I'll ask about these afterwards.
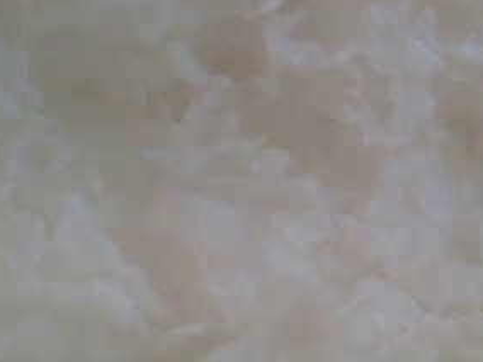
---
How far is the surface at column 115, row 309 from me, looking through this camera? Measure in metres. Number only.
0.266
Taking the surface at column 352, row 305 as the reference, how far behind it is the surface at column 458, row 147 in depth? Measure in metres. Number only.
0.047
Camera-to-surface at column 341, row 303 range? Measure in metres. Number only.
0.296
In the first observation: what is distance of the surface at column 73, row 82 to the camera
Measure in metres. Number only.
0.292
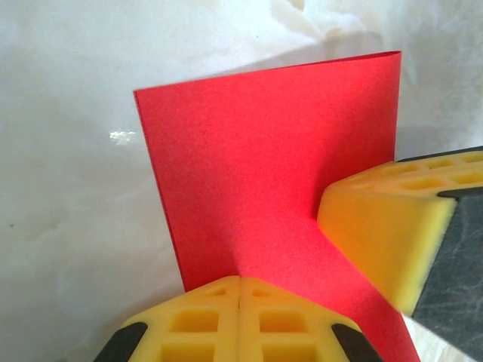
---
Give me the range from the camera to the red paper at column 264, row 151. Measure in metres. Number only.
0.086
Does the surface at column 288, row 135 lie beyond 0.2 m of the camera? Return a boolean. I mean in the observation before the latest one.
true
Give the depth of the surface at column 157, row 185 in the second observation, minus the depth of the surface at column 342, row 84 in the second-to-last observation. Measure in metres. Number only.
-0.262
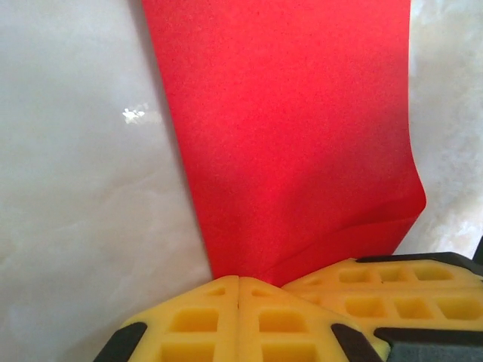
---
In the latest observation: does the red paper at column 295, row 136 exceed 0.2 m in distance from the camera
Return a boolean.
false
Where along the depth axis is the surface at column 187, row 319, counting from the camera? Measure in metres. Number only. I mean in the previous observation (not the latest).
0.073
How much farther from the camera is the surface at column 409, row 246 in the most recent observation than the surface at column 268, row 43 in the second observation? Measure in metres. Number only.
0.064
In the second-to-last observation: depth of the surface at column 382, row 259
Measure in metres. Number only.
0.075
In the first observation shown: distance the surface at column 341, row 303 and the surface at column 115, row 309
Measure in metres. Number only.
0.099
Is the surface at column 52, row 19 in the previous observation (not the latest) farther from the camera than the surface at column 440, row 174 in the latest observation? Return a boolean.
false
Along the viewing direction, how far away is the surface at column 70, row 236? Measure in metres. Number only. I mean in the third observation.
0.066
